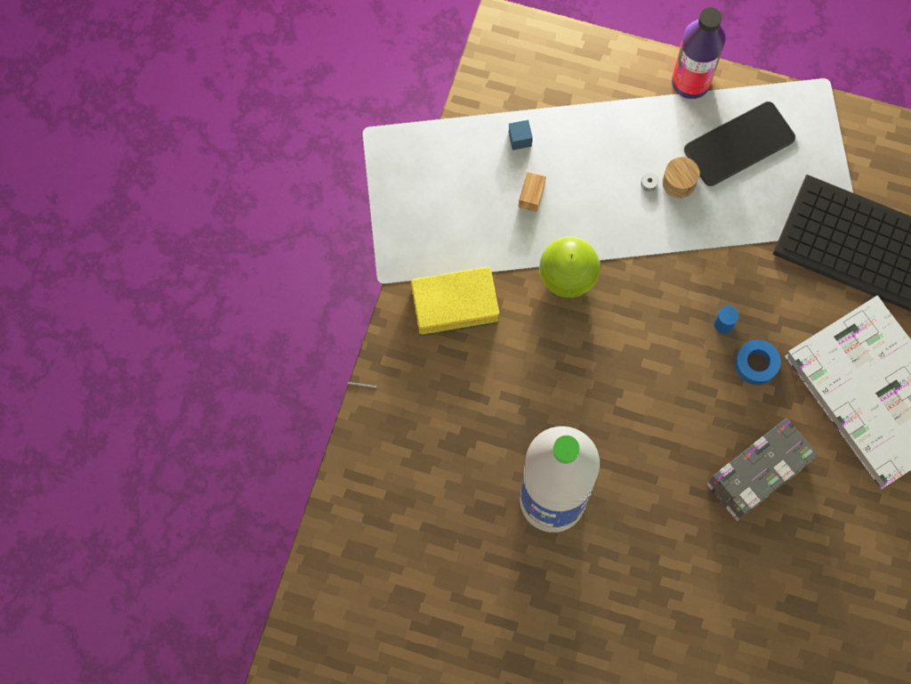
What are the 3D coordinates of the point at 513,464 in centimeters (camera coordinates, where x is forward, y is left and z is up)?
(193.4, -7.9, -16.5)

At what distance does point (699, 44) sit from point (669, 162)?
0.556 feet

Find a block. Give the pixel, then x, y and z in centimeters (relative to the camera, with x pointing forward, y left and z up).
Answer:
[532, 191], at (202.0, -10.9, 21.2)

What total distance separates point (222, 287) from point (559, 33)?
103.3 cm

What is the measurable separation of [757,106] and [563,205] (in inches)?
12.64

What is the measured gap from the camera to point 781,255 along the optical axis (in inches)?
78.83

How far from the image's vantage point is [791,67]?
299.9 centimetres

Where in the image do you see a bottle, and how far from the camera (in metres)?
(698,55), 1.966 metres

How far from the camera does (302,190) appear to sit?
2933 millimetres

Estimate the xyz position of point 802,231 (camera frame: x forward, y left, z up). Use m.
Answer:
(2.010, -0.488, 0.156)

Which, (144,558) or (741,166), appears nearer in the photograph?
(741,166)

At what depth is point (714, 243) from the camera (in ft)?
6.632

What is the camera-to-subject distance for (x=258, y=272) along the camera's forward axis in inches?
113.42

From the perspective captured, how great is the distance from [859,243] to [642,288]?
0.309 m

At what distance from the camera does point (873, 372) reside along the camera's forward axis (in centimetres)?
193.7

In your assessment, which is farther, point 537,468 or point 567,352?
point 567,352

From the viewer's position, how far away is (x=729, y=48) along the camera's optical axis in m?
3.013

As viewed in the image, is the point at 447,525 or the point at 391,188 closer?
the point at 447,525

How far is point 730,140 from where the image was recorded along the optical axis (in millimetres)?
2059
